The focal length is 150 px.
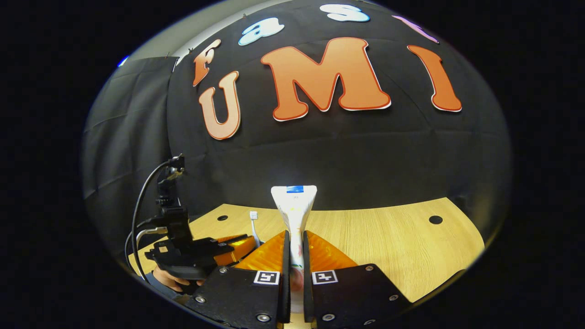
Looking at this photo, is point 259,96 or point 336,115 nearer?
point 336,115

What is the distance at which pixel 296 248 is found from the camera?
10.7 centimetres

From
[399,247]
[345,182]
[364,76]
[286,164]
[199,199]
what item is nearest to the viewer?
[399,247]

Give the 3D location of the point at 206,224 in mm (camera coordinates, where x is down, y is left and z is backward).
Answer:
(286, 400, -525)

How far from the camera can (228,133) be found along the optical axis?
555 mm

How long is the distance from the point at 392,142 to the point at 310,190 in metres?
0.340

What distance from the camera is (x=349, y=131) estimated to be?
0.386 metres

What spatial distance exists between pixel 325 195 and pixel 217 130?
1.829 ft

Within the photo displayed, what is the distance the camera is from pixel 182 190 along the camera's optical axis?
680mm

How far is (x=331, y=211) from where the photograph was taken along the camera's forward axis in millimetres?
529

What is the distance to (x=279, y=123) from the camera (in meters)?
0.456

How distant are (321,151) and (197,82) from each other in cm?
77.5

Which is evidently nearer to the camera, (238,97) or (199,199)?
(238,97)

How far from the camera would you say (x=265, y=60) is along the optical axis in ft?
1.192

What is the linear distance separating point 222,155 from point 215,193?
0.284 metres

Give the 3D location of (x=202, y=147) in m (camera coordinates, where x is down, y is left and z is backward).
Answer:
(-0.125, 0.487, -0.653)

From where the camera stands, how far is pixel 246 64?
1.297 ft

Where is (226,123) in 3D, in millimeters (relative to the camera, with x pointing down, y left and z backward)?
(-215, 286, -539)

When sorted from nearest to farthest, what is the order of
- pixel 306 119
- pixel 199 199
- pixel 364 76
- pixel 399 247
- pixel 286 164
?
pixel 399 247, pixel 364 76, pixel 306 119, pixel 286 164, pixel 199 199

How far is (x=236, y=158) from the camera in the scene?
0.591m

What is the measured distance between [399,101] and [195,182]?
1.002 metres

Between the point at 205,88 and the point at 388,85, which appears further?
the point at 205,88

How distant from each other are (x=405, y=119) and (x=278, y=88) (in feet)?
1.317
